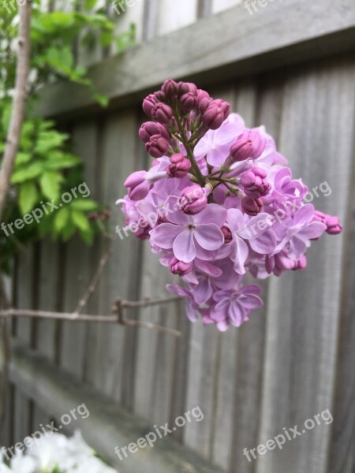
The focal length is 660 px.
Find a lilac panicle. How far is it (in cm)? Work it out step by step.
Location: (218, 204)
Edges: (166, 81), (261, 303)
Apparent size = sqrt((261 - 166)^2 + (303 - 81)^2) = 241 px
True size: about 7.3 cm
Distance = focal length * true size / apparent size = 660 * 7.3 / 241 = 20.0 cm
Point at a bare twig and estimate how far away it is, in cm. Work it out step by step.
Location: (95, 277)
Edges: (78, 313), (112, 238)
Apparent size = sqrt((112 - 78)^2 + (313 - 238)^2) = 82 px
True size: about 3.9 cm
Distance = focal length * true size / apparent size = 660 * 3.9 / 82 = 31.4 cm
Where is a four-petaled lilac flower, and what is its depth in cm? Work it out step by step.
Location: (192, 233)
Edges: (153, 243), (223, 224)
Apparent size = sqrt((223 - 153)^2 + (243 - 224)^2) = 73 px
True size: about 2.1 cm
Distance = focal length * true size / apparent size = 660 * 2.1 / 73 = 19.0 cm
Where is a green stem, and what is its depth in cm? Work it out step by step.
Location: (191, 155)
Edges: (177, 120), (203, 186)
Apparent size = sqrt((203 - 177)^2 + (186 - 120)^2) = 71 px
True size: about 2.1 cm
Distance = focal length * true size / apparent size = 660 * 2.1 / 71 = 19.5 cm
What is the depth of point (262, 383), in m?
0.311
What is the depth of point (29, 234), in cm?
44.1
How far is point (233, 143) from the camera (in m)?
0.197
